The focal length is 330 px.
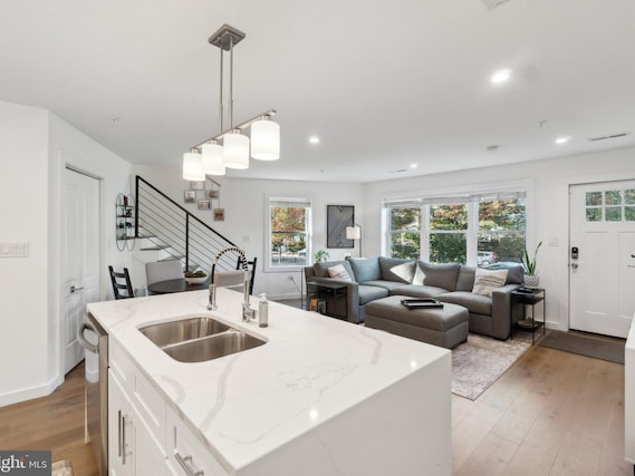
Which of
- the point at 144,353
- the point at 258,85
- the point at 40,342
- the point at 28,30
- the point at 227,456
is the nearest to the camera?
the point at 227,456

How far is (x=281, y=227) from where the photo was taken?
6.69 metres

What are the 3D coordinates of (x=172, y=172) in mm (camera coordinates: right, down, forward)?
(-2444, -1117, 5772)

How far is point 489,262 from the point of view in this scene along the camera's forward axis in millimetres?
5205

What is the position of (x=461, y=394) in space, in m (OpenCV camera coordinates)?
(1.22, 1.32, 2.77)

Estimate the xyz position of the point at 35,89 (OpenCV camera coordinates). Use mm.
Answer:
(-2034, -1073, 2505)

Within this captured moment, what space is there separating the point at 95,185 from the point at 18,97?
147 centimetres

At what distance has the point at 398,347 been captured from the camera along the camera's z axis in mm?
1414

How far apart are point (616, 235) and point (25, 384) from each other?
20.9 feet

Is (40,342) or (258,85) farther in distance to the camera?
(40,342)

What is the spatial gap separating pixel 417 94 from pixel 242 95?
132 centimetres

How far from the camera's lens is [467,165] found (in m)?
5.02

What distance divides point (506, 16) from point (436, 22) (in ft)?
1.06

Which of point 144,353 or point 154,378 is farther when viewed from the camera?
point 144,353

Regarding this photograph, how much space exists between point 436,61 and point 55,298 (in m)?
3.59

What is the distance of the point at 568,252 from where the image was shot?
14.4 ft

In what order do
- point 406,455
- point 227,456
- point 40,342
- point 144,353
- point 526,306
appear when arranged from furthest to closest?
point 526,306 → point 40,342 → point 144,353 → point 406,455 → point 227,456

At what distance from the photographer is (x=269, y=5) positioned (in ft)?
5.07

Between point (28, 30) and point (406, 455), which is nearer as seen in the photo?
point (406, 455)

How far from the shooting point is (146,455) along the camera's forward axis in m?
1.28

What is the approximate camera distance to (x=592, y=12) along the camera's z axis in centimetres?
153

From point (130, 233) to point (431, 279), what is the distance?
15.6 ft

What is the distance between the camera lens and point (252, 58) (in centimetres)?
202
